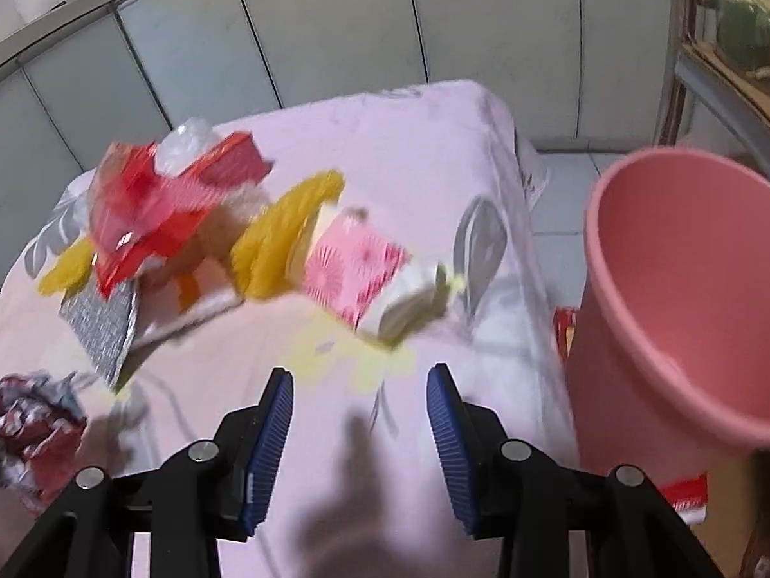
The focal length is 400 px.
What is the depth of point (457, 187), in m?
0.244
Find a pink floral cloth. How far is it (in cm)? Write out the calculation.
Position in the image: (352, 261)
Edge pixels: (322, 306), (376, 232)
Size in pixels = sqrt((376 - 322)^2 + (306 - 232)^2) = 92 px
Real size: about 4.8 cm
Distance = focal length * real size / size in pixels = 400 * 4.8 / 92 = 20.9 cm
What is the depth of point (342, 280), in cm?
19.5
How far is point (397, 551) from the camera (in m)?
0.125
